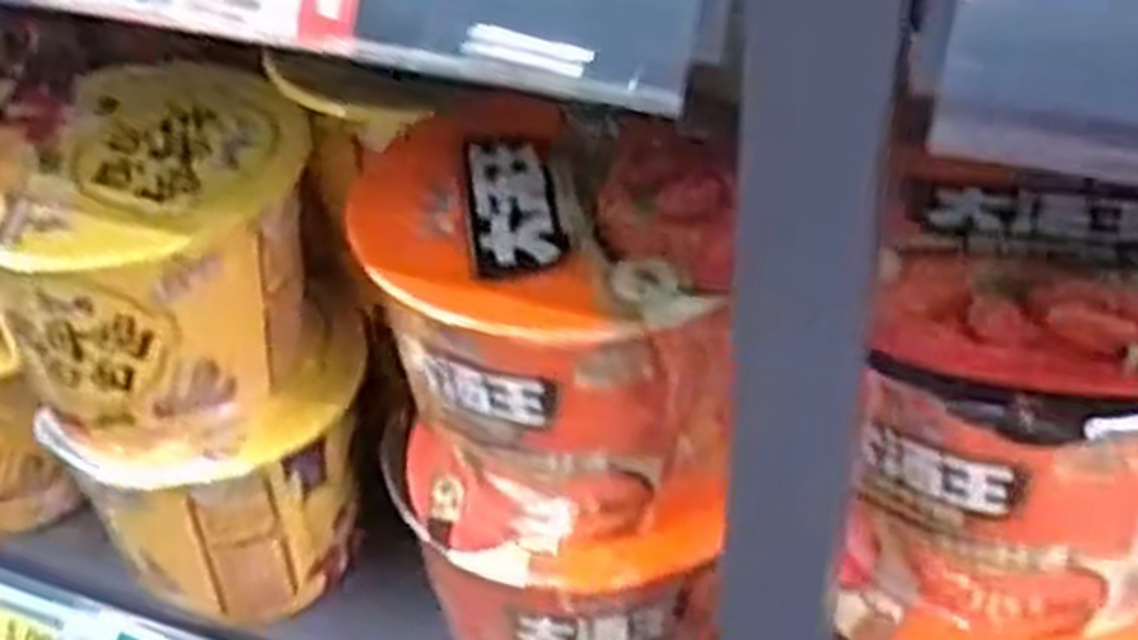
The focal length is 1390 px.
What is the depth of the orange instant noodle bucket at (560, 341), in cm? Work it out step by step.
Edges: (517, 97), (517, 583)
Actual span ≈ 16.9 cm
Span in pixels = 583 − 97 = 486 px
Depth = focal length × actual span ÷ span in pixels = 1390 × 16.9 ÷ 486 = 48.3 cm
